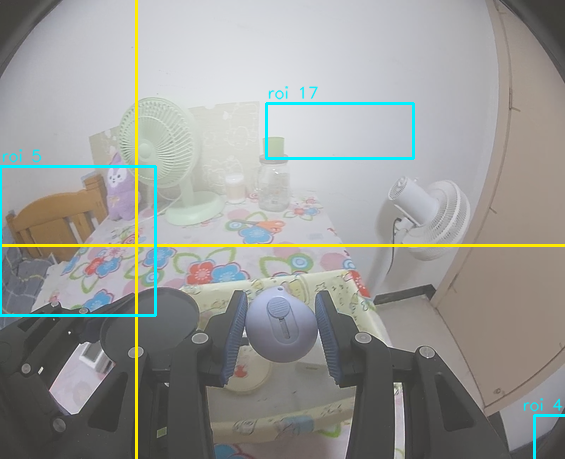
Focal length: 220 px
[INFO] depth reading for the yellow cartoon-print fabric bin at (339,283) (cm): 24.5
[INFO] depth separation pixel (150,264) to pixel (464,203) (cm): 7.4
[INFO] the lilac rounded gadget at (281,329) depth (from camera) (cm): 10.5
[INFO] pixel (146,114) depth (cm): 31.7
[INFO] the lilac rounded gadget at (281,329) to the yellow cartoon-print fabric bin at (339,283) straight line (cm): 15.6
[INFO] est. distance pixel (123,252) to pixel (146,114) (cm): 31.5
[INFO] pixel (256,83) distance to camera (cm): 47.8
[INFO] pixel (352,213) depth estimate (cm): 75.7
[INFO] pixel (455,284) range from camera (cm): 91.9
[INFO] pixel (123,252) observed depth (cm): 42.0
